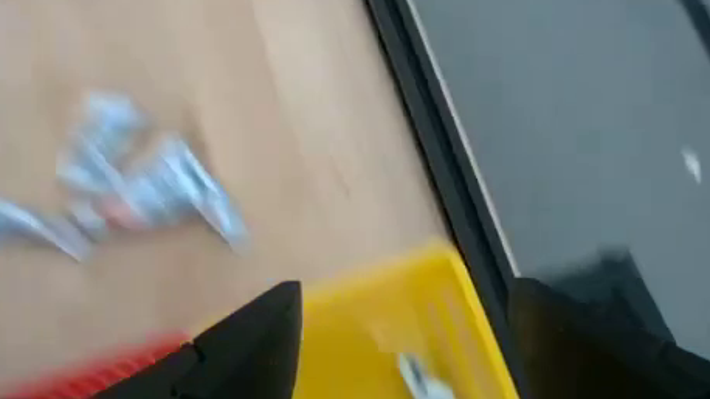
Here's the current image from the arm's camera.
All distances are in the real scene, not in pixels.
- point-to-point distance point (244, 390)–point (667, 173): 1.368 metres
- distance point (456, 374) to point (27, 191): 0.239 metres
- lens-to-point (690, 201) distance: 1.183 metres
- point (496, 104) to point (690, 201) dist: 0.512 metres
